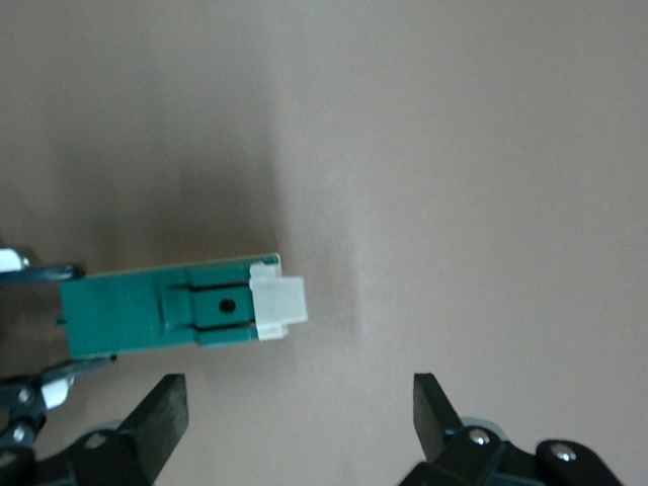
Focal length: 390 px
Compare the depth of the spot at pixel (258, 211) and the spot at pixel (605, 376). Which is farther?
the spot at pixel (605, 376)

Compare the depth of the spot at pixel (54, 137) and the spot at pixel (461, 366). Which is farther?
the spot at pixel (461, 366)

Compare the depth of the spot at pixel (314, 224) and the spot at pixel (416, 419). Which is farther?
the spot at pixel (314, 224)

